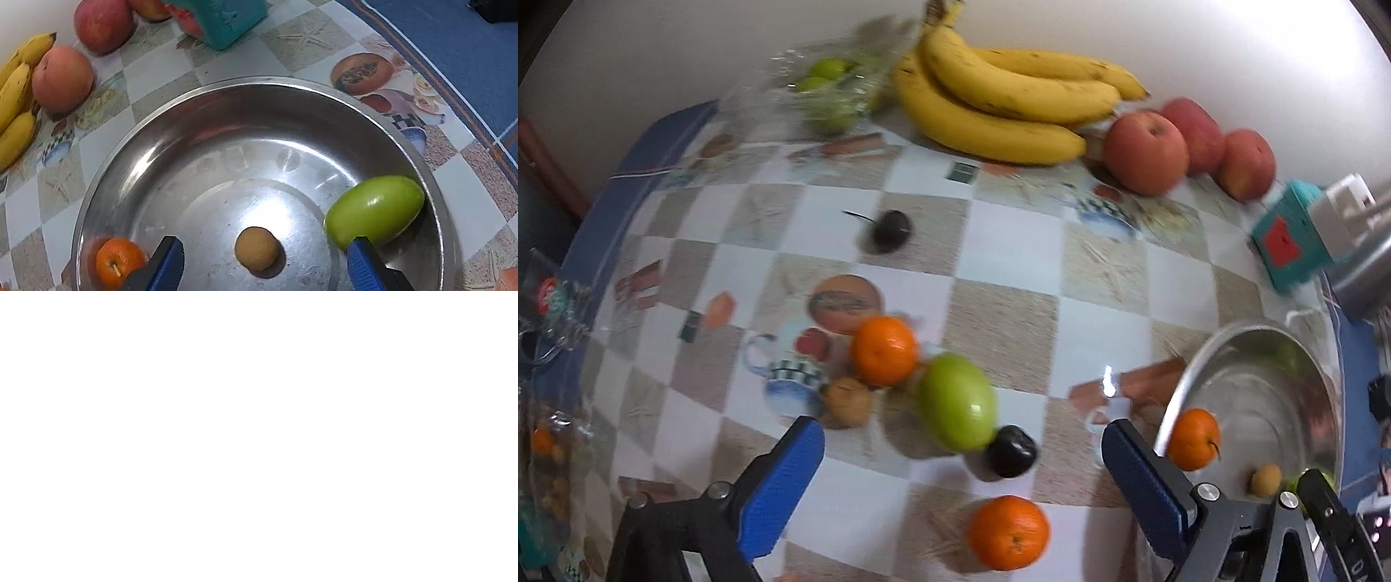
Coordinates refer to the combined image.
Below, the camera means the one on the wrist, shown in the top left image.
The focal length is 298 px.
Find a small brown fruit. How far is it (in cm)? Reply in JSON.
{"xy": [256, 248], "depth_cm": 15.7}
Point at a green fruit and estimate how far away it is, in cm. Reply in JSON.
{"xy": [374, 212], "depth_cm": 13.9}
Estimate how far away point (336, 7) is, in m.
0.247
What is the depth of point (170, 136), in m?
0.201
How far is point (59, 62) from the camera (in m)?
0.227
